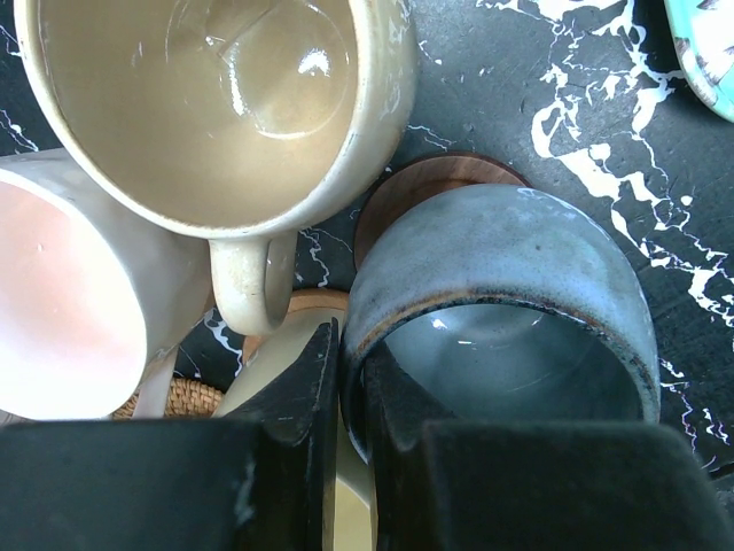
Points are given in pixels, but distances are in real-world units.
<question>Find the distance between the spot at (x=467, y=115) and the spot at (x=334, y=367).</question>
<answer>~13.0 centimeters.</answer>
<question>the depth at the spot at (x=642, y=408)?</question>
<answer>~11.0 centimeters.</answer>
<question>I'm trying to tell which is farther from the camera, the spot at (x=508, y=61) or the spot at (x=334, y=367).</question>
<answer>The spot at (x=508, y=61).</answer>
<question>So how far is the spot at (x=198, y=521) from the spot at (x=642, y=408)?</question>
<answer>~11.5 centimeters.</answer>
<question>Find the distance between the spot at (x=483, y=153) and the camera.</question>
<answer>~19.3 centimeters.</answer>
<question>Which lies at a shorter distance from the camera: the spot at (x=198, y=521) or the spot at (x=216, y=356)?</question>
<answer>The spot at (x=198, y=521).</answer>
